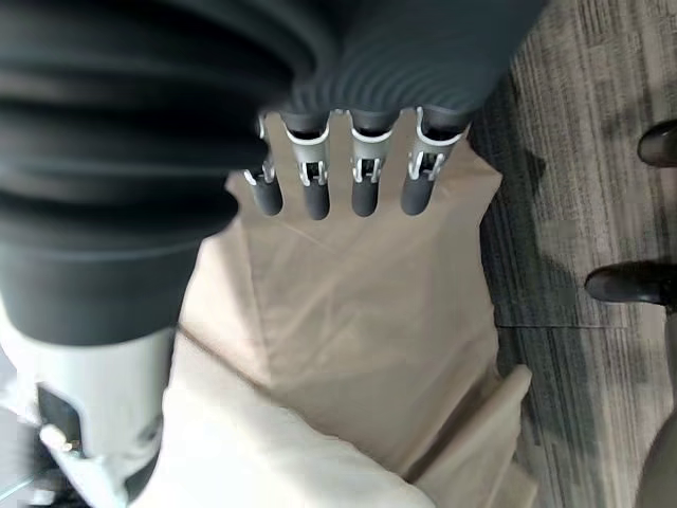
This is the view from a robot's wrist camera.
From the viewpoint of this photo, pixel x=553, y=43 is 572 mm away.
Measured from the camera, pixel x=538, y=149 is 628 mm away.
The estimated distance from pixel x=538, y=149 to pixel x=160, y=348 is 749 mm.
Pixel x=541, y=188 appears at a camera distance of 644 mm.
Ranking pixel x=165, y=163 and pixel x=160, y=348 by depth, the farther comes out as pixel x=160, y=348.
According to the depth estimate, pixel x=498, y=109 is 646 mm from the camera.
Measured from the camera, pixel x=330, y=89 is 70 mm away.
